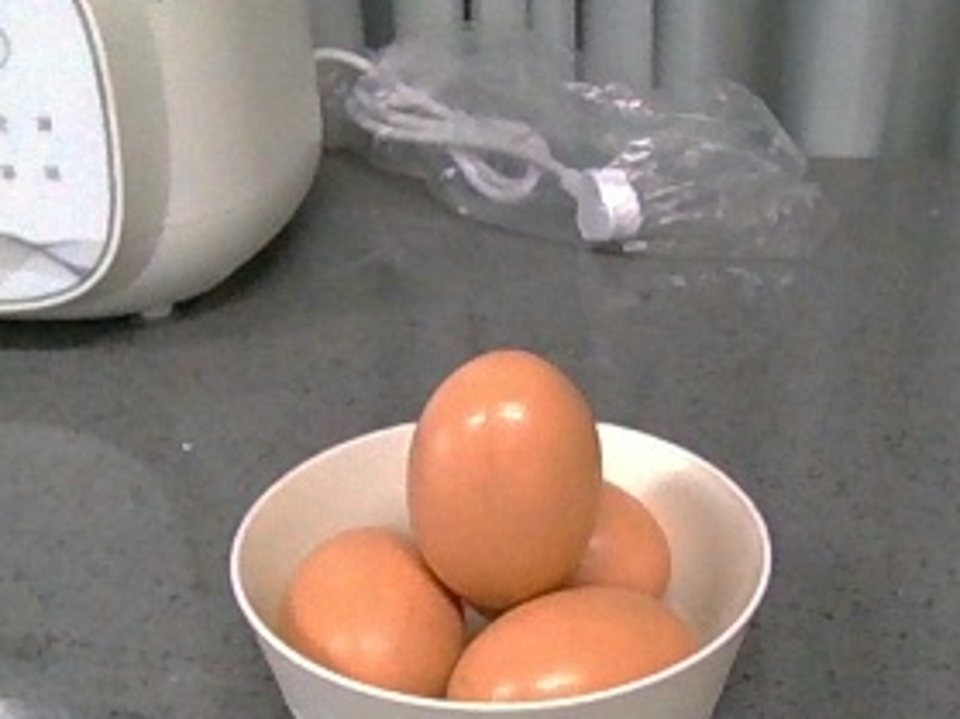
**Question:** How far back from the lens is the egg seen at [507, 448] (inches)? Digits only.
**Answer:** 11.3

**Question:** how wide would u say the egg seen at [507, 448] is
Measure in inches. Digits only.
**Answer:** 1.6

